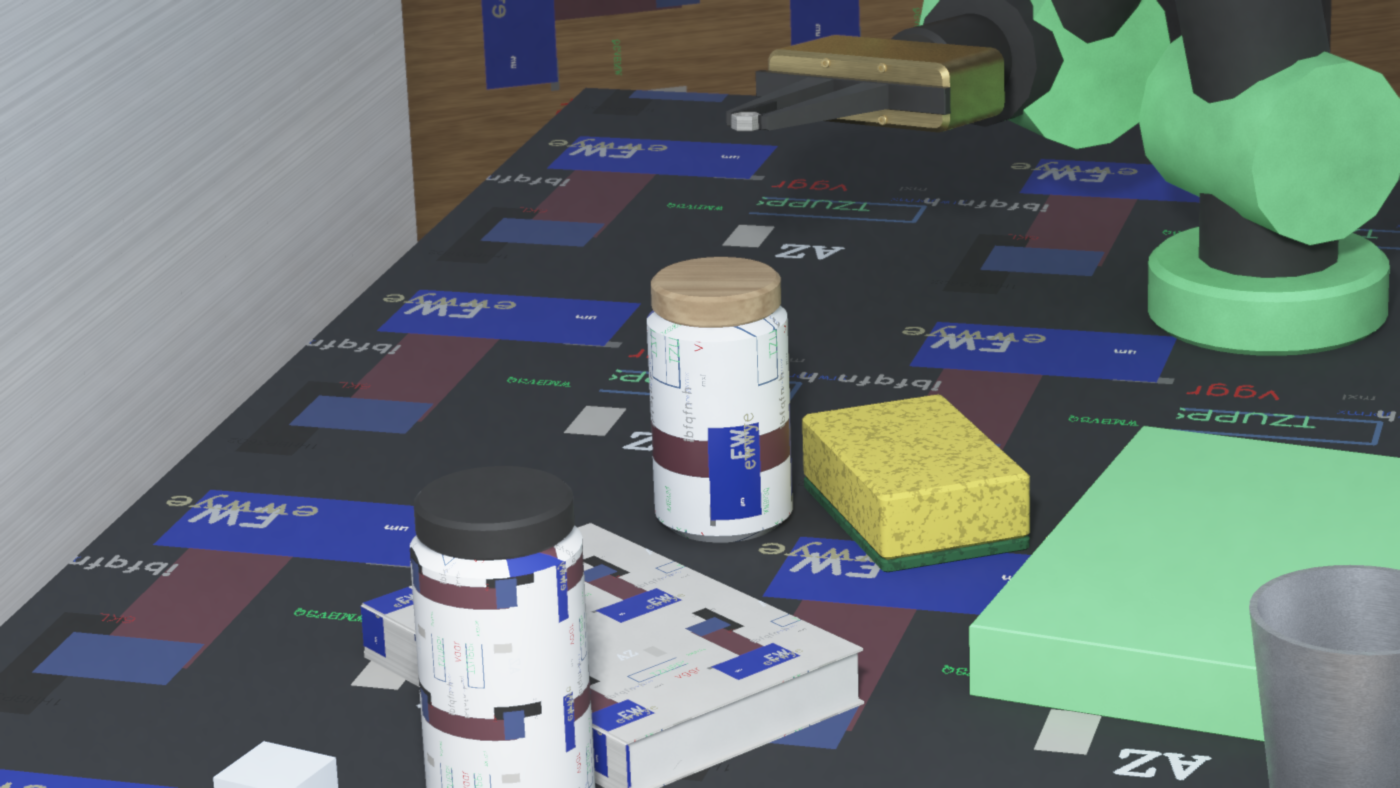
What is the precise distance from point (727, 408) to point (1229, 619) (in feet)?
0.882

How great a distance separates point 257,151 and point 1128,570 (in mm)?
826

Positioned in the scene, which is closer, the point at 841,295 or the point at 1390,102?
the point at 1390,102

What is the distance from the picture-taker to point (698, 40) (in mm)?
4089

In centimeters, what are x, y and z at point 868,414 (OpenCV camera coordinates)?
(8.0, 1.0, 171.0)

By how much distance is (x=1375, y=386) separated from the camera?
182.4 cm

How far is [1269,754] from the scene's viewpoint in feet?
4.448

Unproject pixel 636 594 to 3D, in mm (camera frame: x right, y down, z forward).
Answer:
(-28, 87, 1554)

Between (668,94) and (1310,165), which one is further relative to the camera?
(668,94)

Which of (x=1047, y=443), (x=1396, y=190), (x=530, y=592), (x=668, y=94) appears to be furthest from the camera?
(x=668, y=94)

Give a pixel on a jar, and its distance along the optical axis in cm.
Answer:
(501, 631), 132.7 cm

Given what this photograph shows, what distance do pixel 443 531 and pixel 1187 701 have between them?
1.101ft

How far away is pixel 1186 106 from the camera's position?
1.875 m

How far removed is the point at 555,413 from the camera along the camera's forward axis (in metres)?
1.830

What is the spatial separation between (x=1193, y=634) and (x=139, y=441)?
2.568ft

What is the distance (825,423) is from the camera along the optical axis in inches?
66.97

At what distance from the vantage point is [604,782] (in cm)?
144.0

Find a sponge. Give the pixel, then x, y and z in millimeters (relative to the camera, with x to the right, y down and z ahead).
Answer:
[916,483], at (98, 41, 1628)

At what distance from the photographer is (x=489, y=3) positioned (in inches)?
157.88
